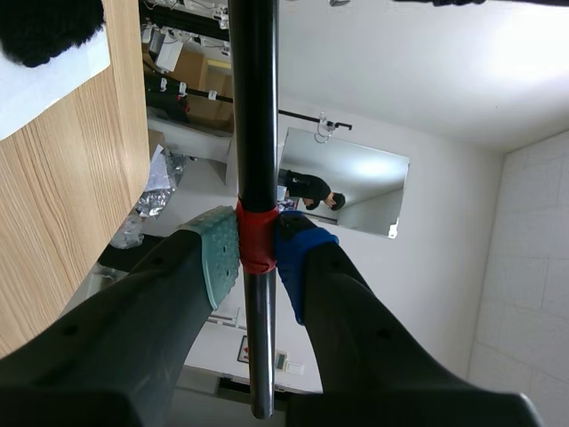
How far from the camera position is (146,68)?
186.5 cm

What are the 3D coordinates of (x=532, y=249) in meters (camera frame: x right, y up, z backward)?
(1.596, -0.249, -2.253)

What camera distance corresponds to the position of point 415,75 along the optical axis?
2.02m

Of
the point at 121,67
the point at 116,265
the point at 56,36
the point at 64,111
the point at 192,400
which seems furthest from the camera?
the point at 192,400

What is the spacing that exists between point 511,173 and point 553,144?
376 millimetres

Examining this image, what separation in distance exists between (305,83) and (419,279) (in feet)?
5.51

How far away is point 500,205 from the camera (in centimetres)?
266.4

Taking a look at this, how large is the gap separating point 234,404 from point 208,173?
109.16 inches

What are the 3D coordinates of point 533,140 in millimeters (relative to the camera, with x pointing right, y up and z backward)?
(1729, 500, -2430)

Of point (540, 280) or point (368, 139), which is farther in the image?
point (368, 139)

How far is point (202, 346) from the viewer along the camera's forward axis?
8.320 ft

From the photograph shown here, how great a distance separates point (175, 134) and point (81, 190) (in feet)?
6.34

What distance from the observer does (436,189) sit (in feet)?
8.85

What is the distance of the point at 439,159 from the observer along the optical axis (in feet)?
8.90

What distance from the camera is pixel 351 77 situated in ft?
7.23

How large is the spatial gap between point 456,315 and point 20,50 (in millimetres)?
2966

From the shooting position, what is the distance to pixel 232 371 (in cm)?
255.2

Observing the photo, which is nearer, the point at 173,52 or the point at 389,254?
the point at 173,52

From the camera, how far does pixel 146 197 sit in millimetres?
2033

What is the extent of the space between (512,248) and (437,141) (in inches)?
37.52

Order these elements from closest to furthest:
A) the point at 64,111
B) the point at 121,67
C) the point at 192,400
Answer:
the point at 64,111 → the point at 121,67 → the point at 192,400

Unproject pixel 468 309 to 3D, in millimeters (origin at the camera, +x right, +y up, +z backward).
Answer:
(1362, -746, -2633)

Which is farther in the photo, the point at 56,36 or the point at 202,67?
the point at 202,67
